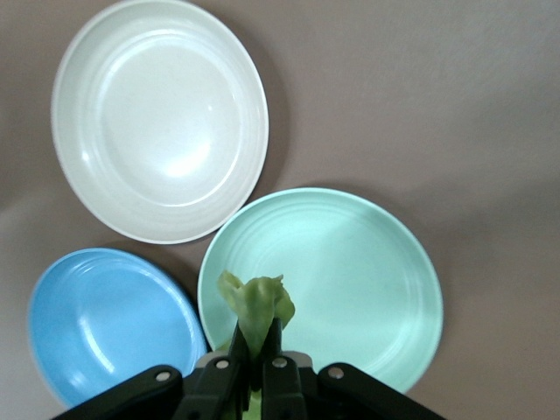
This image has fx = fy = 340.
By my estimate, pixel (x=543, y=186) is 24.1 cm from the camera.
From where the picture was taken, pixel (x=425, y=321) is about 25.7 cm away.
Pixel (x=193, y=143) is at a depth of 28.0 cm.
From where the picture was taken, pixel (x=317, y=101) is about 26.5 cm away.
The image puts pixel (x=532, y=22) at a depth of 22.7 cm.
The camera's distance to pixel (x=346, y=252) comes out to 26.5 cm.
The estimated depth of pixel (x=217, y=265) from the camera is 27.9 cm.
